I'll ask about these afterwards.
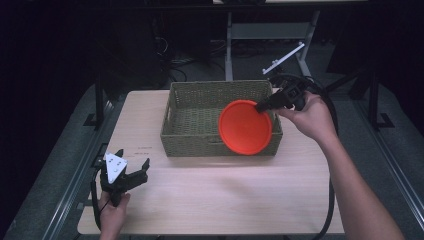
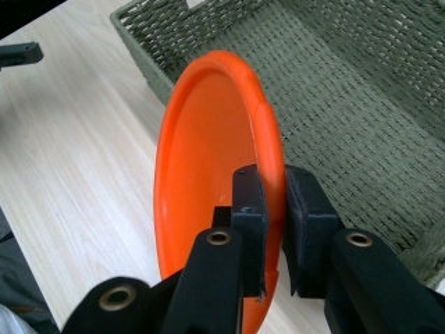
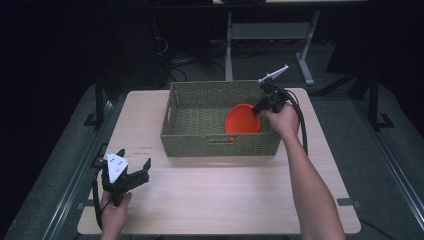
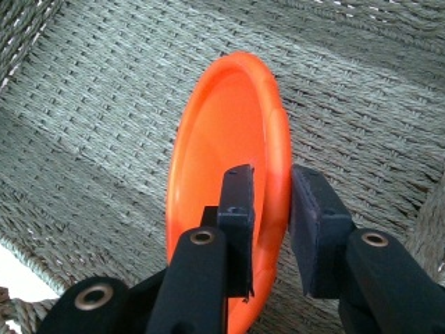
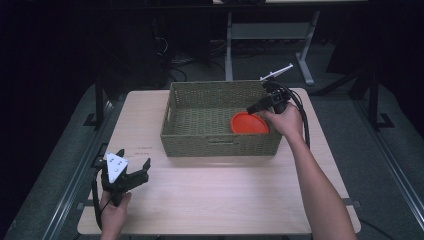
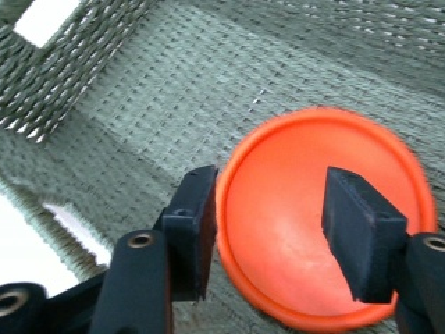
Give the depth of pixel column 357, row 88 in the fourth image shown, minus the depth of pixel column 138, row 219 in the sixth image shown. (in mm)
-66 millimeters
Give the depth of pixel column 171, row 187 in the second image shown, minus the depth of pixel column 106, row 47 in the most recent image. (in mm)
-103 millimeters
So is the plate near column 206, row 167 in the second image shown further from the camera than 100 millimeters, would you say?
yes
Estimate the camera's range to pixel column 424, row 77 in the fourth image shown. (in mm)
203 millimeters
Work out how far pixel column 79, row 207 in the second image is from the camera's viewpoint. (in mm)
390 millimeters
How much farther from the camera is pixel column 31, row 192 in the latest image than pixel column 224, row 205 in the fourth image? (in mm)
120 millimeters
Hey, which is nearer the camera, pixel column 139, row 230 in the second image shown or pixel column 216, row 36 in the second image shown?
pixel column 139, row 230 in the second image shown
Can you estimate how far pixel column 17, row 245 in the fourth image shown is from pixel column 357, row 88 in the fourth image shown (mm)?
246 millimeters
